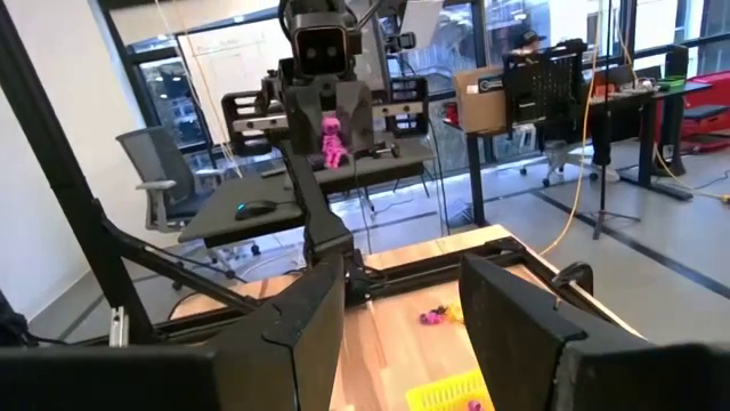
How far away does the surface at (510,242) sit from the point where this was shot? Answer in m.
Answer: 0.764 metres
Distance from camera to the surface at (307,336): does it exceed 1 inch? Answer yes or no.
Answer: yes
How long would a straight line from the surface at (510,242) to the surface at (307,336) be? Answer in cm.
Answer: 76.3 centimetres
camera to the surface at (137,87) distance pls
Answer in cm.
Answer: 323.3 centimetres
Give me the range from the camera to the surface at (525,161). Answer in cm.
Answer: 362.7 centimetres
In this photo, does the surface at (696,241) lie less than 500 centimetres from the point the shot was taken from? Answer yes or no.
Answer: yes
